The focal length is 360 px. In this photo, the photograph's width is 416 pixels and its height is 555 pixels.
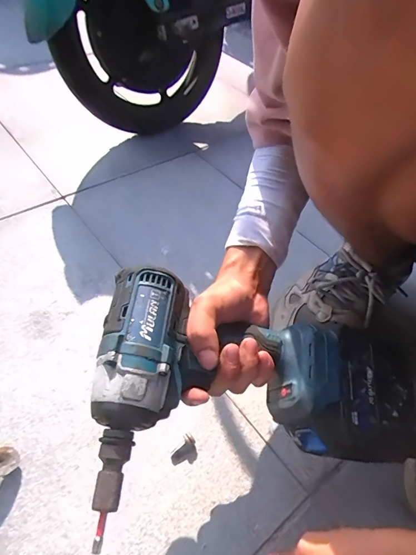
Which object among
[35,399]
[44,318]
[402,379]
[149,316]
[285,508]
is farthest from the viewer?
[44,318]

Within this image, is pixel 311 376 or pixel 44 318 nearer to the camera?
pixel 311 376

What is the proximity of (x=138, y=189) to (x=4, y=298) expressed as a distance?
1.089 feet

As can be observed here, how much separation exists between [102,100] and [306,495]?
2.455 feet

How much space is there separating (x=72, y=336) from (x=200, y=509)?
0.26 m

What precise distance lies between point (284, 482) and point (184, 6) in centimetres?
76.5

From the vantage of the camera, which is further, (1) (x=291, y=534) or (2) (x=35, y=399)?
(2) (x=35, y=399)

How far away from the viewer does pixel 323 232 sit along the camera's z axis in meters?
0.75

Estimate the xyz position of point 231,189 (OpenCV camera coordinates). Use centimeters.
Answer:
(5.3, -19.7, 81.4)

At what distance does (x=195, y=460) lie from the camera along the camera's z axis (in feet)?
1.31

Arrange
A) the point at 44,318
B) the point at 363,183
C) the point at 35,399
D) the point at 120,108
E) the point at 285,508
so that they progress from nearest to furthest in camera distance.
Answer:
the point at 363,183 → the point at 285,508 → the point at 35,399 → the point at 44,318 → the point at 120,108

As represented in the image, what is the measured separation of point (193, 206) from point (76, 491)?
55.3cm

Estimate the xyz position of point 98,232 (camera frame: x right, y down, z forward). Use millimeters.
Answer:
(-195, -81, 651)

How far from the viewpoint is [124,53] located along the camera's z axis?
68.4 centimetres

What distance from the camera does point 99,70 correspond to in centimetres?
73.1

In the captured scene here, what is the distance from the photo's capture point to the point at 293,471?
0.40 metres

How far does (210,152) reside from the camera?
2.712 feet

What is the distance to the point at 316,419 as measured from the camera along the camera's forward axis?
29.7cm

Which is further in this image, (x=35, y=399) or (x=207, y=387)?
(x=35, y=399)

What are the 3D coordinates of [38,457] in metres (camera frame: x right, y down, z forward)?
(-0.181, 0.193, 0.390)

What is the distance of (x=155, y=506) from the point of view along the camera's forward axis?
370 millimetres

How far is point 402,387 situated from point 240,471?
0.627 feet

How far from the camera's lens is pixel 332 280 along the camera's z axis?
1.547 feet
